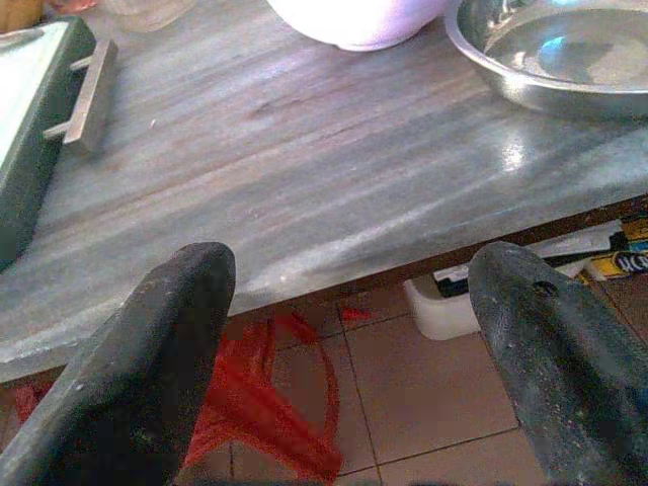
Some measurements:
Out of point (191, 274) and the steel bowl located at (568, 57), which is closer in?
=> point (191, 274)
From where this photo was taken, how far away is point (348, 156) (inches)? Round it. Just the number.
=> 7
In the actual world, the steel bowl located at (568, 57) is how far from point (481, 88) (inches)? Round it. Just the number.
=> 2
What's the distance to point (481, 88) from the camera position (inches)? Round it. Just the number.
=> 8
